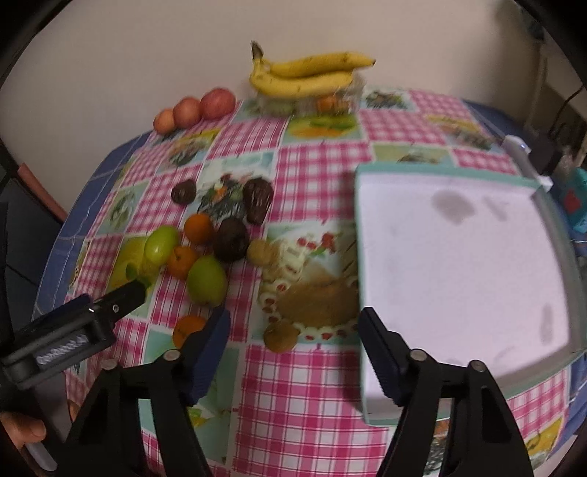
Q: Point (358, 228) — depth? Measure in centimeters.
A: 17.6 cm
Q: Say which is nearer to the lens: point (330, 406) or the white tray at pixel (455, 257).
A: Point (330, 406)
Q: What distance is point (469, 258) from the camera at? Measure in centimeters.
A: 16.4 cm
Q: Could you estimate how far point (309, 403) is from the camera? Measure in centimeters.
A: 14.4 cm
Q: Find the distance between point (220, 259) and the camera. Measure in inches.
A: 8.0 in
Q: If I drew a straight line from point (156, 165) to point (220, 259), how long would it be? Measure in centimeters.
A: 29.9 cm
